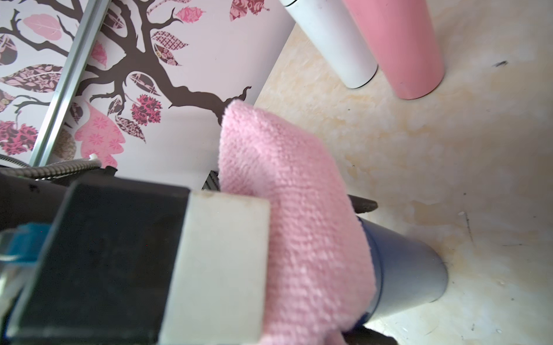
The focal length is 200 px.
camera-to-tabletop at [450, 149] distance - 26.1 centimetres.
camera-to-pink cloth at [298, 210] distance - 5.6 centimetres.
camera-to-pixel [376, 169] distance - 31.7 centimetres.
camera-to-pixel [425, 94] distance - 29.9 centimetres.
